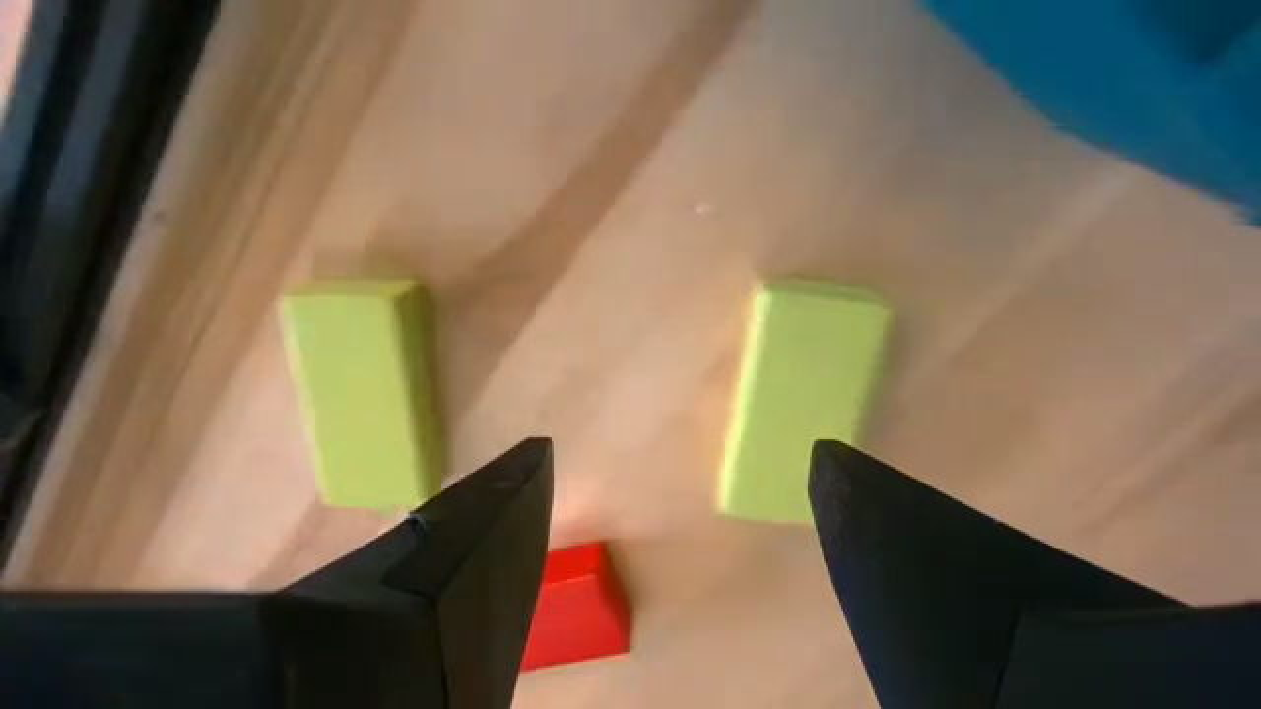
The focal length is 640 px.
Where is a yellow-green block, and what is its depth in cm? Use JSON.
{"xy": [820, 322], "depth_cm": 14.3}
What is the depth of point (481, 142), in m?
0.15
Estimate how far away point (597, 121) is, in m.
0.14
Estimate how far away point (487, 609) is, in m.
0.07
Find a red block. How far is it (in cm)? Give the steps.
Position in the image: (580, 629)
Endpoints: (560, 549), (579, 660)
Size in the image = sqrt((579 - 560)^2 + (660 - 549)^2) = 113 px
Actual size ≈ 3.2 cm
Distance from the camera = focal length * actual size / size in the image = 640 * 3.2 / 113 = 18.1 cm
